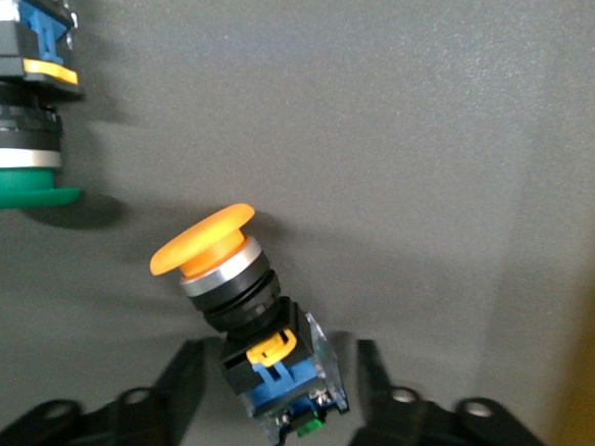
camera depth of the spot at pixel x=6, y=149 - 11.4cm.
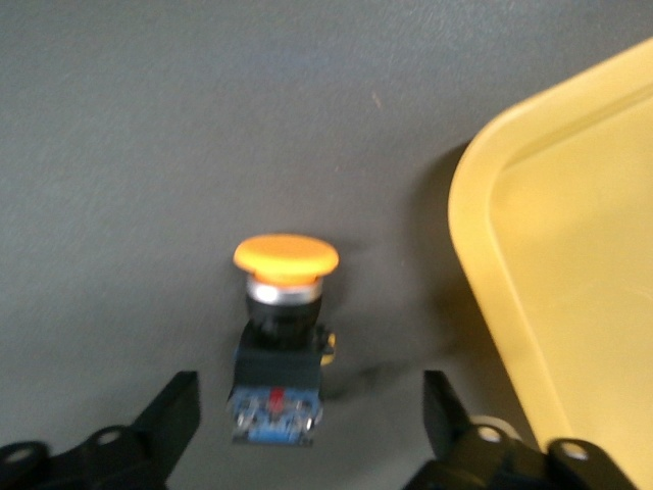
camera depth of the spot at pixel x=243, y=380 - 14.8cm.
